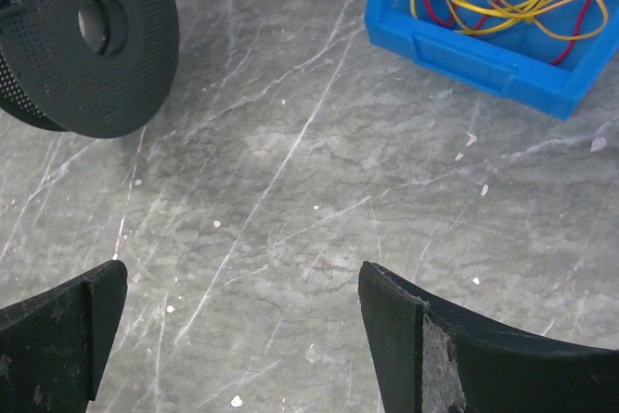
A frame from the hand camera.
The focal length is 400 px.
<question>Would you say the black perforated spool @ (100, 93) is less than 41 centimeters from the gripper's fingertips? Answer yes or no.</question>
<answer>yes</answer>
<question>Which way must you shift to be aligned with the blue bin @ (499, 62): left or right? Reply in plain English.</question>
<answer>That's right.</answer>
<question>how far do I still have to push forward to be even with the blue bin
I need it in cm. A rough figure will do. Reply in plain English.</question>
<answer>Estimated 16 centimeters.</answer>
